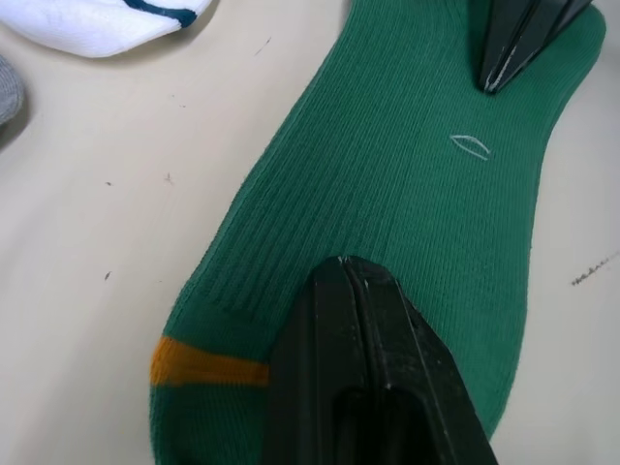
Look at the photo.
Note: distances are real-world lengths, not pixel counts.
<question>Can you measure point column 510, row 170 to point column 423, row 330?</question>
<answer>approx. 0.079 m</answer>
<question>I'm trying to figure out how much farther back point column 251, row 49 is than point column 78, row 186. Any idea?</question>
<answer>approx. 0.028 m</answer>
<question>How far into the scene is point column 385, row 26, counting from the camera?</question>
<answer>approx. 0.135 m</answer>
